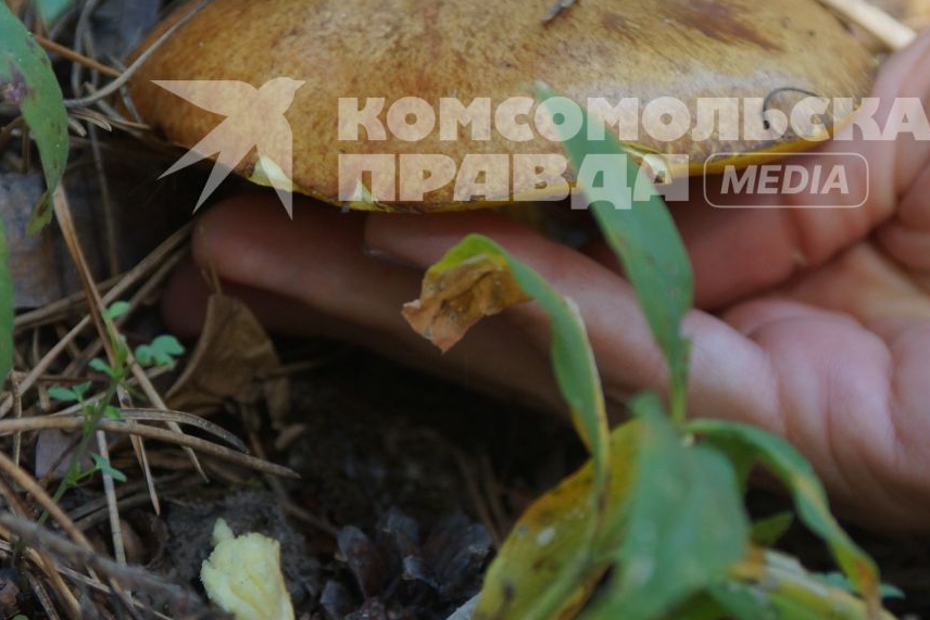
Tell me the distance from the camera to the brown mushroom cap.
[A] 47.2cm
[B] 5.7cm
[C] 23.3cm
[D] 11.5cm
[C]
Please report the distance between the lens and the surface at (755, 209).
[A] 9.3cm
[B] 16.3cm
[C] 28.3cm
[C]
hey which is further back, the surface at (53, 439) or the surface at (553, 450)
[A] the surface at (553, 450)
[B] the surface at (53, 439)
[A]
Depth estimate for the surface at (486, 162), please.
[A] 22.0cm
[B] 47.2cm
[A]
The surface at (53, 439) is how far from the brown mushroom cap at (492, 45)?
[A] 29.9cm
[B] 16.3cm
[C] 8.9cm
[C]
